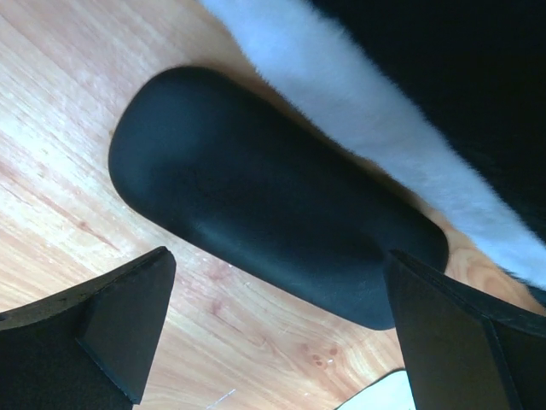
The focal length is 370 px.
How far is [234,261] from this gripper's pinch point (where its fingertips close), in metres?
0.018

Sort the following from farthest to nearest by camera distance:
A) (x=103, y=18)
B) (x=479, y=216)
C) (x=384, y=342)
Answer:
(x=384, y=342) → (x=103, y=18) → (x=479, y=216)

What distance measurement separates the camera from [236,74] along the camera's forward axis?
155 millimetres

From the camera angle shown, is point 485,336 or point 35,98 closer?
point 485,336

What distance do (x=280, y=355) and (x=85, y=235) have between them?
124 mm

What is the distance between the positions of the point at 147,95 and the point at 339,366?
18.7 cm

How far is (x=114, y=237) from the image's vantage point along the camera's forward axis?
171 mm

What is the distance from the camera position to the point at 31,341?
6.6cm

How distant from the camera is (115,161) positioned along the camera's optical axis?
136mm

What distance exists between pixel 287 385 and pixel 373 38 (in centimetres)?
21.1

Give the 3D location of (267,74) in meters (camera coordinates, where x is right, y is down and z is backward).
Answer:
(-0.001, -0.035, -0.101)

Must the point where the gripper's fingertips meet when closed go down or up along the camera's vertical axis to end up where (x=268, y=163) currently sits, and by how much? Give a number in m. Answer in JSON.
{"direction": "up", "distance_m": 0.035}

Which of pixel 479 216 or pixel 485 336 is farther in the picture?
pixel 479 216

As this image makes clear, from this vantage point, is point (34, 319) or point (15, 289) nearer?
point (34, 319)

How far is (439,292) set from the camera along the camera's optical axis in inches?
3.84

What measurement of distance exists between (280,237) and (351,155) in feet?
0.155

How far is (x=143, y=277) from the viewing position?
0.118 meters

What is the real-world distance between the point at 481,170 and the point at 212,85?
0.092m

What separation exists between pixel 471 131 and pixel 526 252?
65 mm

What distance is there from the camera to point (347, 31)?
66 millimetres

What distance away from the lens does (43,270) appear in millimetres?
171

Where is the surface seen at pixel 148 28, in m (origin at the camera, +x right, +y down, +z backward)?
(-0.048, -0.068, -0.143)

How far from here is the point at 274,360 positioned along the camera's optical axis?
0.699 ft

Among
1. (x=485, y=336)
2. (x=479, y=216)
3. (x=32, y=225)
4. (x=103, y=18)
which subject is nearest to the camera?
(x=485, y=336)

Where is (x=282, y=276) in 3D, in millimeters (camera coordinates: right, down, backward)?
(4, 29, -152)

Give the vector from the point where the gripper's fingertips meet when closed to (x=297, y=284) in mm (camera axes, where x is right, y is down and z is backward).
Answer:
(9, 14, -6)

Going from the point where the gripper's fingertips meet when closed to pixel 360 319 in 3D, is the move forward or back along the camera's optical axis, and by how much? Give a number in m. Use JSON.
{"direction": "forward", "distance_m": 0.021}
